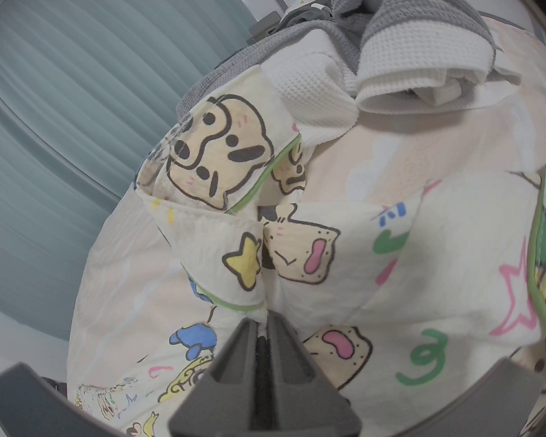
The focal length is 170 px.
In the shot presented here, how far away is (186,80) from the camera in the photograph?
874 mm

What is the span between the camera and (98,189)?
0.766 m

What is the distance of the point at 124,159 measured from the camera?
2.723 ft

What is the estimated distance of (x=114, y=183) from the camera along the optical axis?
0.833 meters

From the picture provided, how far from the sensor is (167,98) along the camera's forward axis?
85.6 centimetres

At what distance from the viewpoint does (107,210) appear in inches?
33.24

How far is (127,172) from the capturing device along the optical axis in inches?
34.22
